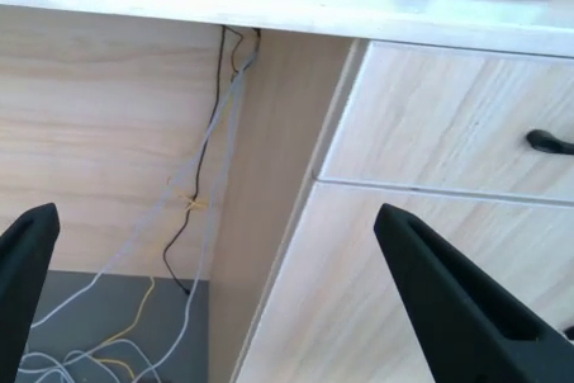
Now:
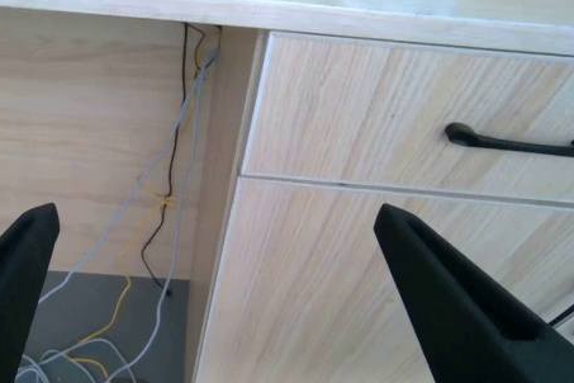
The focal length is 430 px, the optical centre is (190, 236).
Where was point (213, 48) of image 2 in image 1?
[250, 51]
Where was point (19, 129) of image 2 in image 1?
[49, 131]
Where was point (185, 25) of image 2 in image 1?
[224, 28]
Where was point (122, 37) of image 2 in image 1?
[158, 40]
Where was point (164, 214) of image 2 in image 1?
[188, 216]
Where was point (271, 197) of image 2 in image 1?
[344, 201]
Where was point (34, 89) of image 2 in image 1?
[67, 91]
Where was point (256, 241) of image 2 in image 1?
[321, 244]
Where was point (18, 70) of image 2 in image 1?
[52, 72]
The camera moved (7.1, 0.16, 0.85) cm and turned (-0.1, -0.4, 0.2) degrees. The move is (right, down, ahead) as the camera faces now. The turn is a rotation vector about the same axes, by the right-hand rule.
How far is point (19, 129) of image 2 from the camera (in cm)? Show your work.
Match in image 1: (49, 131)
Lens distortion: small
Corrected for the turn = (49, 131) rotated by (0.1, 0.4, -0.2) degrees = (52, 131)
Parallax in x = 52 - 19 = 33 px
Pixels from centre = 52 - 190 = -138 px
Depth = (focal length * move right - pixels from centre * move ahead) / parallax = (430 * 7.1 - (-138) * 0.85) / 33 = (3053 - (-117.3)) / 33 = 3170.3 / 33 = 96.1 cm
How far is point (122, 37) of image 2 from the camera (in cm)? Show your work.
Match in image 1: (158, 40)
Lens distortion: small
Corrected for the turn = (158, 40) rotated by (0.1, 0.4, -0.2) degrees = (160, 39)
Parallax in x = 160 - 122 = 38 px
Pixels from centre = 160 - 190 = -30 px
Depth = (focal length * move right - pixels from centre * move ahead) / parallax = (430 * 7.1 - (-30) * 0.85) / 38 = (3053 - (-25.5)) / 38 = 3078.5 / 38 = 81.0 cm
